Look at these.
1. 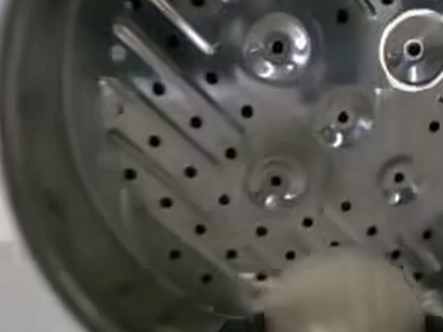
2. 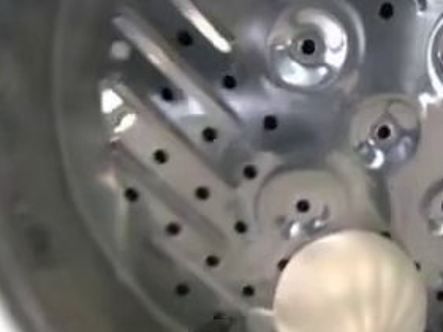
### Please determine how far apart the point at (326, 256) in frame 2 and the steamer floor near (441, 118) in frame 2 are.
8.4cm

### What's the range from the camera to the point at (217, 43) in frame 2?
22.5cm

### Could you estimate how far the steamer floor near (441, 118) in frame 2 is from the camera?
22.8cm

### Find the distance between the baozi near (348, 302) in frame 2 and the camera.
22.7cm

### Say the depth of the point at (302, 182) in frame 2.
24.5cm

